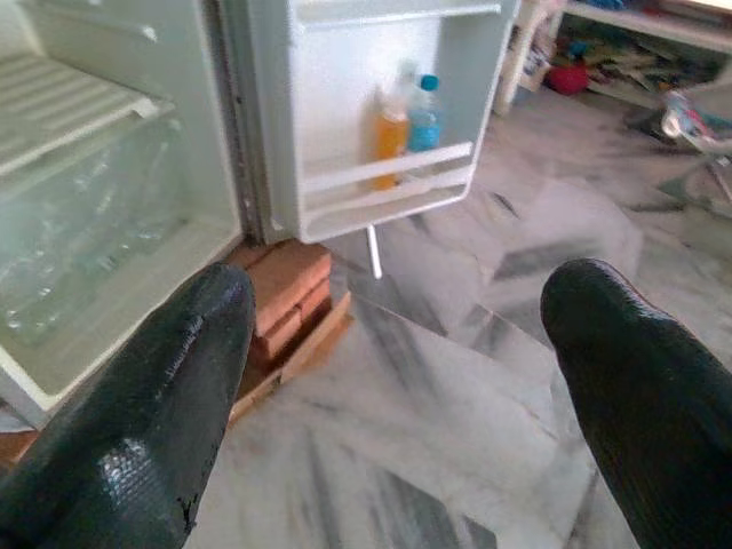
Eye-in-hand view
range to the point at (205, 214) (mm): 803
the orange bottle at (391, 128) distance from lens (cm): 74
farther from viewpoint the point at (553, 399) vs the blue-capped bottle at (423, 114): point at (553, 399)
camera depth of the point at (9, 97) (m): 0.60
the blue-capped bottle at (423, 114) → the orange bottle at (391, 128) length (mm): 54
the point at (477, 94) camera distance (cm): 73
